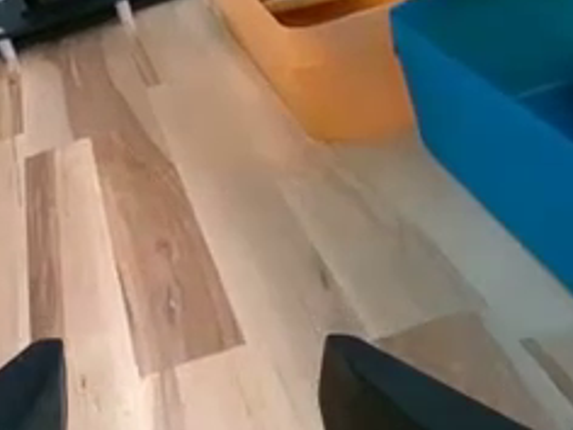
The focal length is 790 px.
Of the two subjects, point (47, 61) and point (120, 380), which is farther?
point (47, 61)

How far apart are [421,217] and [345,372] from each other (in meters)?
0.275

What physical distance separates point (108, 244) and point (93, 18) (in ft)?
1.186

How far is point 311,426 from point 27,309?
6.13 inches

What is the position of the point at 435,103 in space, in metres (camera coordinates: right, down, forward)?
(0.064, -0.050, 0.370)

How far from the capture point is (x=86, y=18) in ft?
2.240

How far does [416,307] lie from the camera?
0.319 m

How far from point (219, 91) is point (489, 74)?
17.6 cm

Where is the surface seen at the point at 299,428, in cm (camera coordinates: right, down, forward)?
(0.4, 7.4, 27.6)

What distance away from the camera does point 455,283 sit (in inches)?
12.86

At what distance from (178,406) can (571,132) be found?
0.755 ft

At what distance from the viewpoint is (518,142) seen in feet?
0.979

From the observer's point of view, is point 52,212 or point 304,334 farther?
point 52,212

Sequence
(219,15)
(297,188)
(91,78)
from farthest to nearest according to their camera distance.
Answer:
1. (219,15)
2. (91,78)
3. (297,188)

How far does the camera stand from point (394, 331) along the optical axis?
31.0 centimetres

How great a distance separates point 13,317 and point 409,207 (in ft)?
0.622

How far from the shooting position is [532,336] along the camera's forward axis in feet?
0.975

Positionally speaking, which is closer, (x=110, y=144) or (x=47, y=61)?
(x=110, y=144)

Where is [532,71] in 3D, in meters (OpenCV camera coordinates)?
(0.119, -0.071, 0.423)

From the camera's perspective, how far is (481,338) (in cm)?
29.9

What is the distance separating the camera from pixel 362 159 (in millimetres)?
418

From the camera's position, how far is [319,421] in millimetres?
278

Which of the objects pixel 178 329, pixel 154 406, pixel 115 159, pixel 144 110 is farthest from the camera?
pixel 144 110
